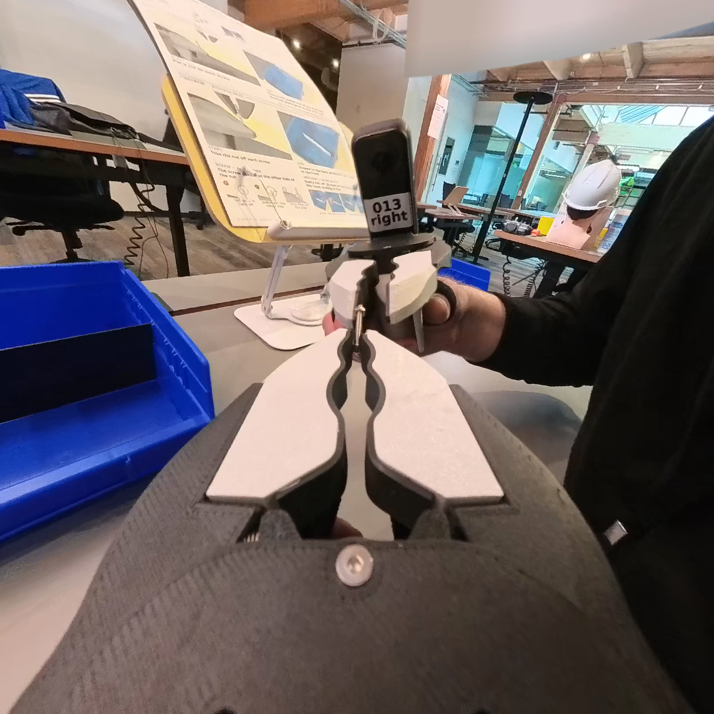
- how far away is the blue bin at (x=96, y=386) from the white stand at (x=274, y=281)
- roughly 0.264 m
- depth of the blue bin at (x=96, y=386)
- roughly 0.318 m
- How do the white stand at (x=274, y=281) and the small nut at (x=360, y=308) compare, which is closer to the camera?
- the small nut
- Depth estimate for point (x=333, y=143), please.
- roughly 0.522 m
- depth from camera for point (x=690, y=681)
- roughly 0.165 m
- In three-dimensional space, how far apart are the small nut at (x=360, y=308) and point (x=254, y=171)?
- roughly 0.357 m
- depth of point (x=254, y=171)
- roughly 0.403 m
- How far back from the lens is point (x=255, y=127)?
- roughly 0.423 m
